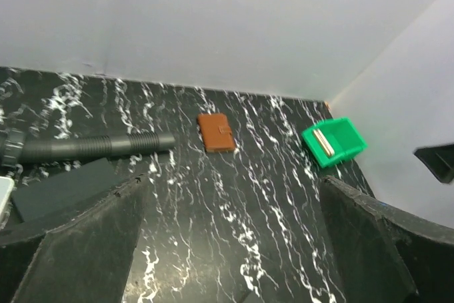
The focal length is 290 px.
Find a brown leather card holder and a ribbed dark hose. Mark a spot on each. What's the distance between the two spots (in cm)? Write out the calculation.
Brown leather card holder: pixel (217, 132), depth ≈ 73.2 cm
Ribbed dark hose: pixel (87, 146), depth ≈ 53.2 cm
Offset across the image ≈ 23.0 cm
Depth offset = 73.2 − 53.2 = 20.0 cm
Total distance = √(offset across the image² + depth offset²) = √(23.0² + 20.0²) = 30.5 cm
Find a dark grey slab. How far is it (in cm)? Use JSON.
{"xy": [67, 186], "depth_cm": 49.3}
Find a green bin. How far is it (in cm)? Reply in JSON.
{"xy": [351, 132], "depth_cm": 92.4}
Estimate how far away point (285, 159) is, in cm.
81.5
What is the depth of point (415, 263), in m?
0.071
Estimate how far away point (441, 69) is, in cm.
77.8
